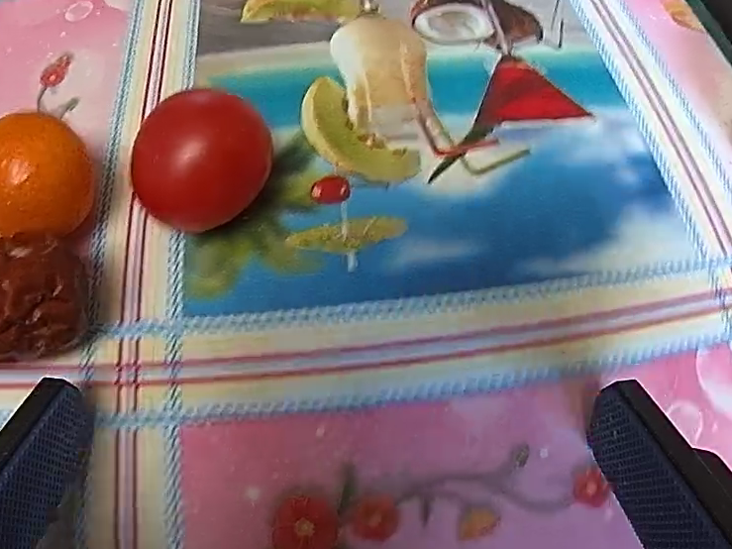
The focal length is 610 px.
Question: Drawing a vertical line through the orange located at column 31, row 174, how many of the tomato located at column 201, row 153 and the orange located at column 31, row 174 lie strictly to its right in the picture: one or none?
Answer: one

Question: To move the orange located at column 31, row 174 onto the spot of the tomato located at column 201, row 153 by the shortest path, which way does it go in the image, left or right?
Answer: right

